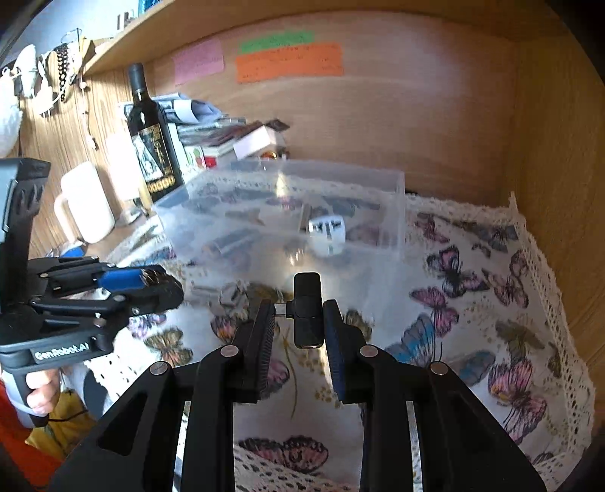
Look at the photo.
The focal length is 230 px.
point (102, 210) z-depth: 0.33 m
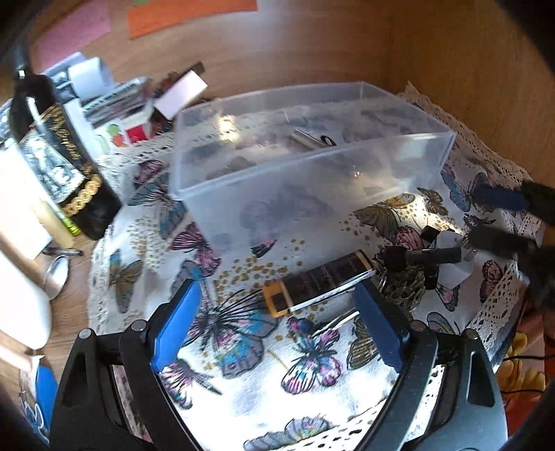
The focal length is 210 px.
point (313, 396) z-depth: 0.09 m
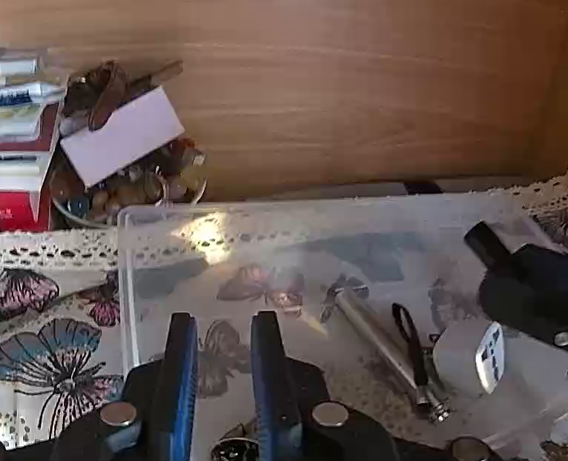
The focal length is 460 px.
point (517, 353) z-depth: 0.28 m
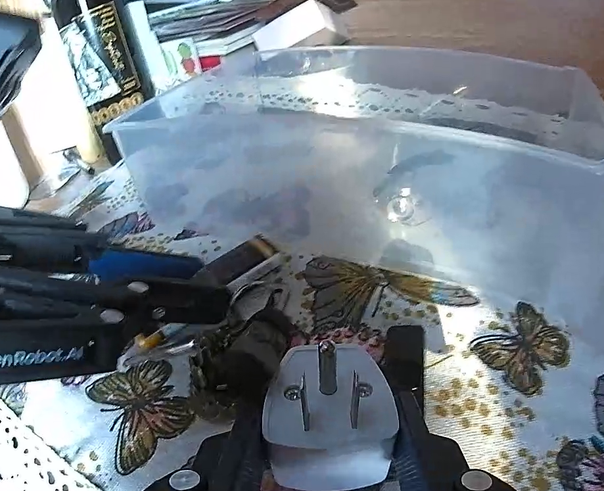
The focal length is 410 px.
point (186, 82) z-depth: 0.26 m
